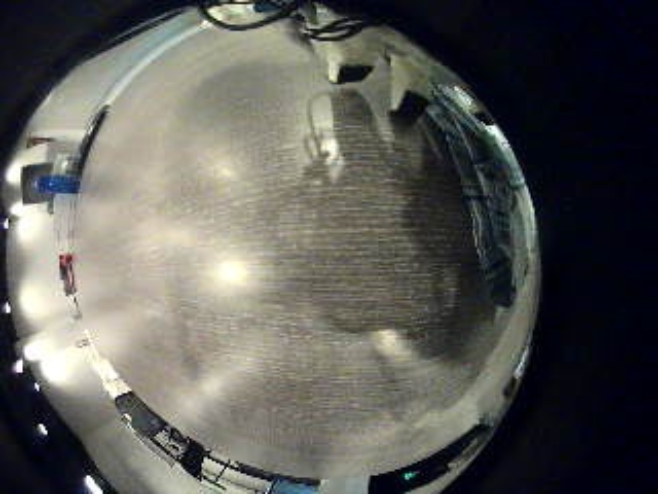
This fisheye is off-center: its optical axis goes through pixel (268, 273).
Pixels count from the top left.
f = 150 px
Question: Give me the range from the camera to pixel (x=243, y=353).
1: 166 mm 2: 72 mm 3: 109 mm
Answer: 2: 72 mm

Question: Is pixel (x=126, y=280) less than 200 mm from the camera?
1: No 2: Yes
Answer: 2: Yes

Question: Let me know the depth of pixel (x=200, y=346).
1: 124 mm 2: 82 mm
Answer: 2: 82 mm

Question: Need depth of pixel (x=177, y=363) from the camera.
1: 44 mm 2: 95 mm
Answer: 2: 95 mm

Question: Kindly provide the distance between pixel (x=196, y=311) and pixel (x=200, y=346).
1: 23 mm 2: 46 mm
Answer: 1: 23 mm

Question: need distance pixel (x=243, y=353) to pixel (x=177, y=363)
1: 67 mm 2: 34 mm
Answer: 1: 67 mm

